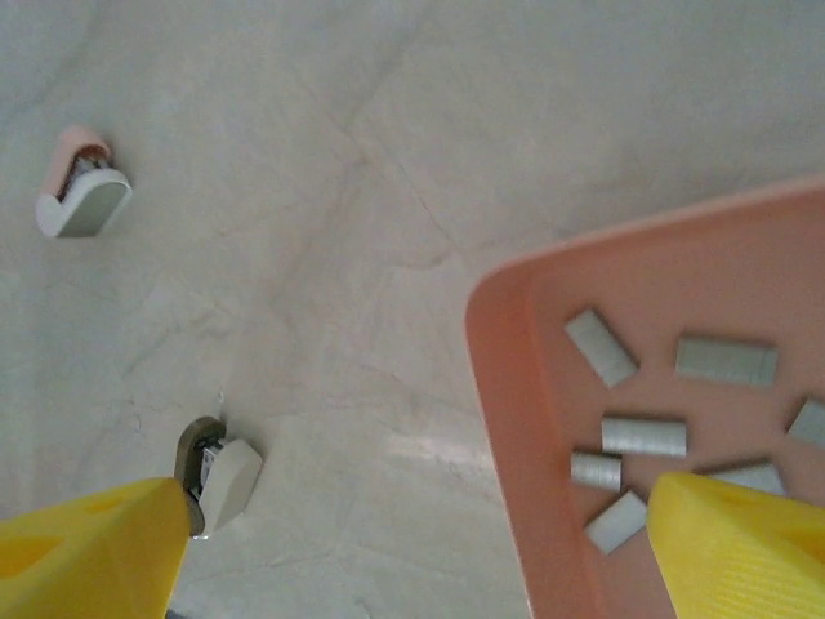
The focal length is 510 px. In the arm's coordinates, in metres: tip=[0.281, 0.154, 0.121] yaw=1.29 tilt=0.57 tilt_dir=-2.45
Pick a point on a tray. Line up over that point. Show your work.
Tray: at (509, 387)
Going straight down, the gripper lands at: (555, 362)
Gap right in the picture ≈ -0.009 m
Gap up in the picture ≈ -0.004 m
Picture right, in the arm's axes = (cos(yaw), sin(yaw)) = (cos(1.29), sin(1.29)) = (0.277, 0.961)
Picture up, in the arm's axes = (-sin(yaw), cos(yaw)) = (-0.961, 0.277)
Move = gap right × picture right + gap up × picture up = -0.009 × (0.277, 0.961) + (-0.004) × (-0.961, 0.277) = (0.001, -0.010) m
New position = tip + move = (0.281, 0.154) + (0.001, -0.010) = (0.282, 0.144) m
Length of the move = √(0.001² + (-0.010)²) = 0.010 m
Already lined up (within 0.02 m)? 0.010 < 0.02, so yes
